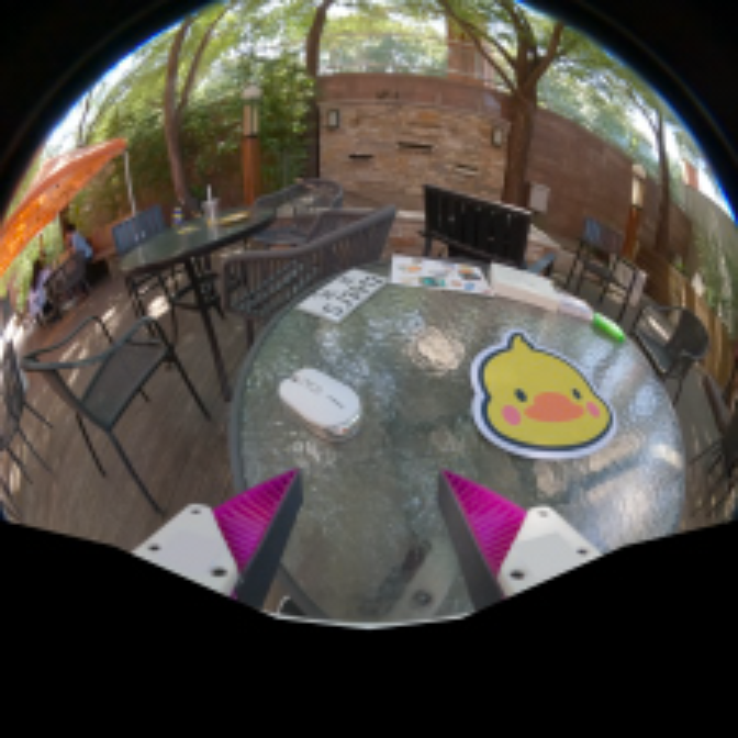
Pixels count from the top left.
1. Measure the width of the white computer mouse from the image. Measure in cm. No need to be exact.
5 centimetres
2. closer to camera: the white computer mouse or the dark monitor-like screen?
the white computer mouse
